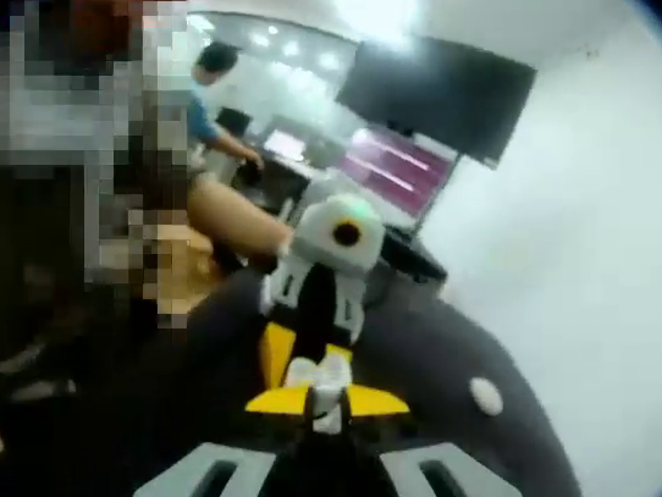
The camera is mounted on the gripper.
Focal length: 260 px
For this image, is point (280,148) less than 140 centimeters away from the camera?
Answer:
No.
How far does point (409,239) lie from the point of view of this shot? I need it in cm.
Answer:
155.8
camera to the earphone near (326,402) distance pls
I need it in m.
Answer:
0.106
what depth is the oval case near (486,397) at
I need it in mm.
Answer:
255
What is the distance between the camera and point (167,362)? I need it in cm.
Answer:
12.9
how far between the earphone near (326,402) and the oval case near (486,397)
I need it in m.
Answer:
0.284
